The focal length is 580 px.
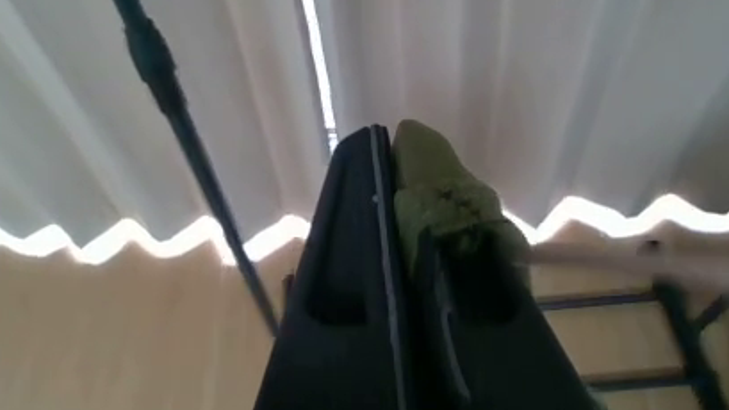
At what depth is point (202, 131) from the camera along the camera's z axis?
3.270 ft

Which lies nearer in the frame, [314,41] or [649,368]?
[314,41]

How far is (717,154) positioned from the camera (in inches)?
42.50

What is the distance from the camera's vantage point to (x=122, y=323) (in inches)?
48.26

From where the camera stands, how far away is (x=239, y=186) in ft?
3.777

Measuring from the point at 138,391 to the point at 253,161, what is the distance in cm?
50.9

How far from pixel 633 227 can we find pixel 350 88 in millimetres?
710

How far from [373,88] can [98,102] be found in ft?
1.549

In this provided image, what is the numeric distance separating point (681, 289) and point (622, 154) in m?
0.313

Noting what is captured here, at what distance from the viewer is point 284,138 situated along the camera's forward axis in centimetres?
106.2

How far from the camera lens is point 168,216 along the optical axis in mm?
1268

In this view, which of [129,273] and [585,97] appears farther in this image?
[129,273]

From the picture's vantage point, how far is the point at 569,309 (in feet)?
3.888

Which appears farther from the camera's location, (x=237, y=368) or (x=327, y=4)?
(x=237, y=368)

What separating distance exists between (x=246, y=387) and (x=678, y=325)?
2.733 feet

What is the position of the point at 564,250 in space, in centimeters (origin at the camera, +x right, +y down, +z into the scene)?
(41.6, 9.4, 124.5)

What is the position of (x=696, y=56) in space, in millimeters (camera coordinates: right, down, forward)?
(502, -227, 886)

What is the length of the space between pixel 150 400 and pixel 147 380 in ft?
0.135

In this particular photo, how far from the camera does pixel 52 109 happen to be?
3.283ft

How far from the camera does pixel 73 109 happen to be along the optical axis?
3.255ft

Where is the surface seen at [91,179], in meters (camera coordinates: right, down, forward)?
(-0.562, -0.054, 1.177)
